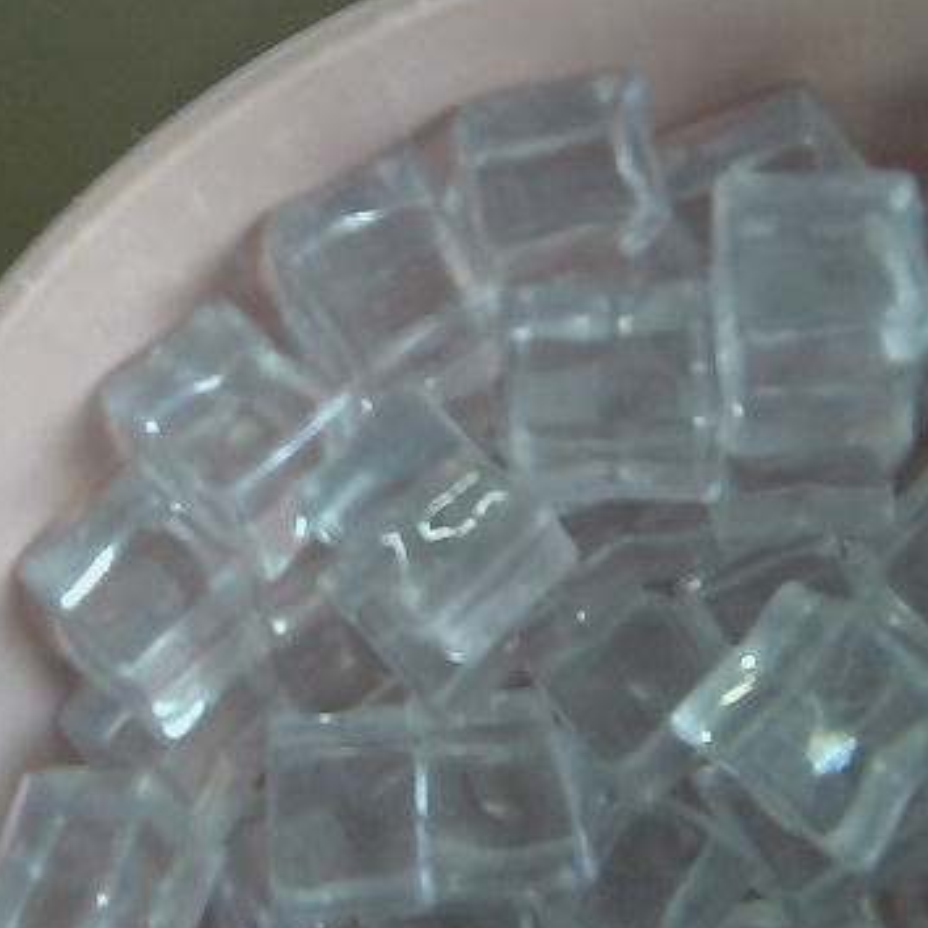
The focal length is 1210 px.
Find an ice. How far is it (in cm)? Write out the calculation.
Position in the image: (446, 554)
Opposite edges: (333, 464), (514, 631)
Size in pixels = √((514 - 333)² + (631 - 464)²) = 246 px
Actual size ≈ 2.9 cm
Depth = focal length × actual size / size in pixels = 1210 × 2.9 / 246 = 14.3 cm
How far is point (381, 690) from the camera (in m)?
0.15
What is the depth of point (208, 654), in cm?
14.7
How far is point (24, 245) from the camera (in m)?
0.22
